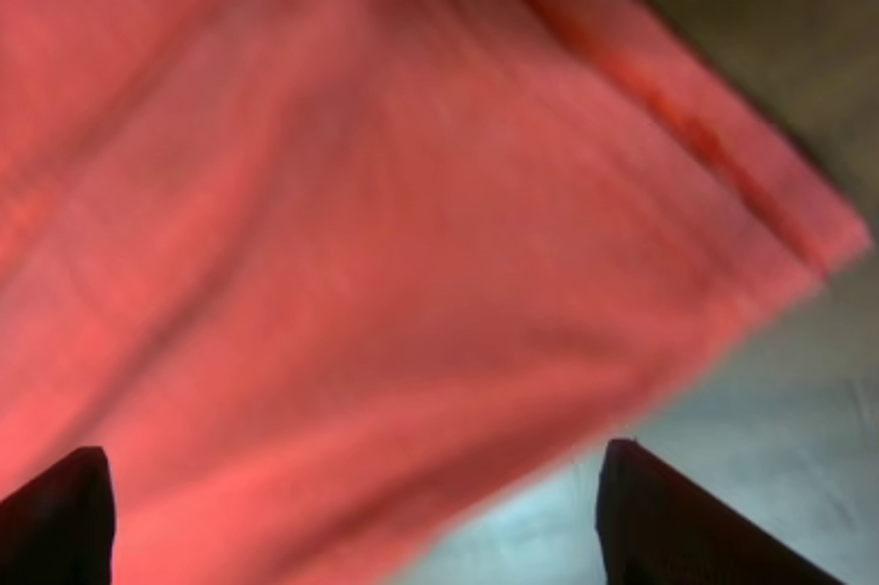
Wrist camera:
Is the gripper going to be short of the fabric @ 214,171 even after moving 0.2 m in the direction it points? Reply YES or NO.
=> NO
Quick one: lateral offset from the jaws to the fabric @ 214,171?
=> left: 0.042 m
